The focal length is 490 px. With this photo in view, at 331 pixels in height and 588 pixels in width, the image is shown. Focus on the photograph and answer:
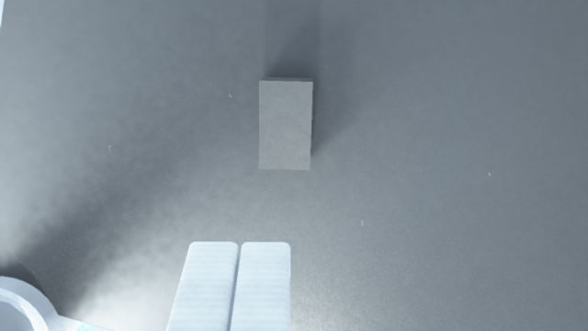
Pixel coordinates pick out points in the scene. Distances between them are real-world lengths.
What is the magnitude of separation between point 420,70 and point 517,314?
207 millimetres

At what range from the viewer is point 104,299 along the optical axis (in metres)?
0.397

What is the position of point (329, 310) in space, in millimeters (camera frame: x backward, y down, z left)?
(-391, 115, -28)

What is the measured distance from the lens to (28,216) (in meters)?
0.382

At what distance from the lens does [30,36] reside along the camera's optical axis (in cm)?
34.9

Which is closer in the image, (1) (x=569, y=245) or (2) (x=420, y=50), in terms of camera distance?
(2) (x=420, y=50)

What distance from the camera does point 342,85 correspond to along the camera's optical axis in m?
0.349

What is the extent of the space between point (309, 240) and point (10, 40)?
260 mm

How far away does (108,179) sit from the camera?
372mm

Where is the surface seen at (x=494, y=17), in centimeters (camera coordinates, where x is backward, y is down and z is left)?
(-33.4, -10.0, -13.6)

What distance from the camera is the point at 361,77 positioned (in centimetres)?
34.7

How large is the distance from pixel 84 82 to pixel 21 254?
5.88 inches

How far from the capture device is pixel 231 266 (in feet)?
0.315

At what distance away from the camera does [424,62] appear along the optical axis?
0.343 m

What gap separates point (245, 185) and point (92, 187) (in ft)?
0.385

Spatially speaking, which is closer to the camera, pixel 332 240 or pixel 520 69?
pixel 520 69

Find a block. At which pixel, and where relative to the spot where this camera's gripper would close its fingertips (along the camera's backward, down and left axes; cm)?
[285,123], offset (-21.4, -5.1, -0.6)
